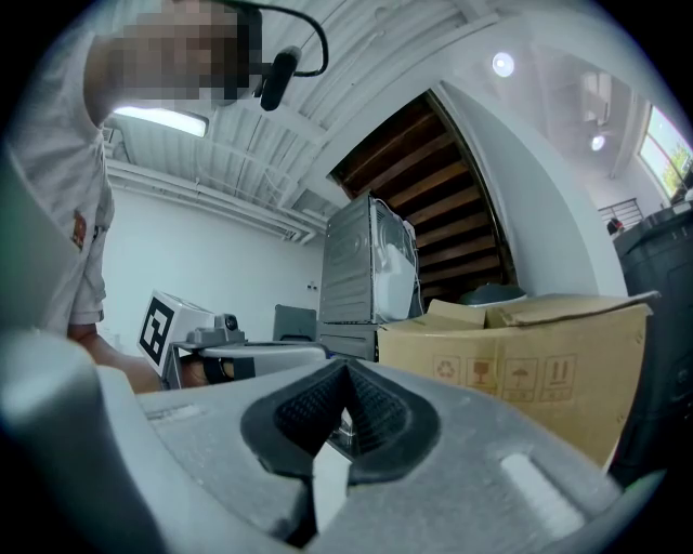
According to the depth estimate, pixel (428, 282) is 2.26 m from the camera.
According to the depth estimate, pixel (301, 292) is 2.56 m from the camera.
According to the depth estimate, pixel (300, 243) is 2.74 m from the camera.
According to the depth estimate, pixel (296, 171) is 1.76 m from the camera.
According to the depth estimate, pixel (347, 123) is 1.09 m from the camera.
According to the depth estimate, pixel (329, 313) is 1.01 m from the camera.
